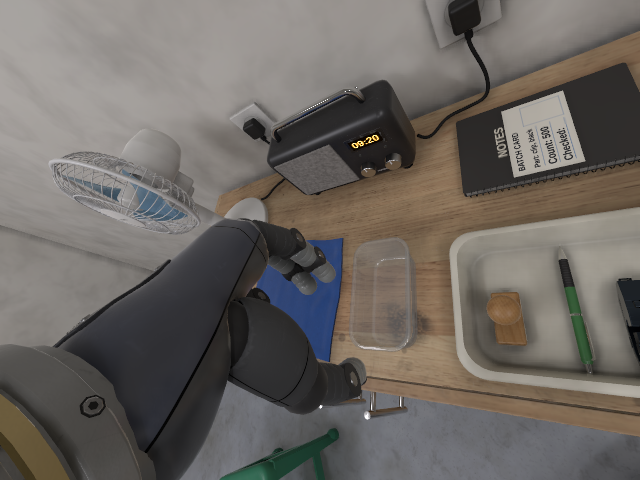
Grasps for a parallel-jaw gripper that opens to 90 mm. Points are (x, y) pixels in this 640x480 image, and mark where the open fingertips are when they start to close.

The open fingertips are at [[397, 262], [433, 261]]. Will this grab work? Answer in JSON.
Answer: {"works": false, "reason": "off_balance"}

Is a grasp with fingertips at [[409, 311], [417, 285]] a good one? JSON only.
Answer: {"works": false, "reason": "too_narrow"}

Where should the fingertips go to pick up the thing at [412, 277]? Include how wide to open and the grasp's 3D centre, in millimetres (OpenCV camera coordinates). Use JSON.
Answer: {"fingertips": [[403, 300], [424, 301]], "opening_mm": 29, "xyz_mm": [133, 87, 404]}

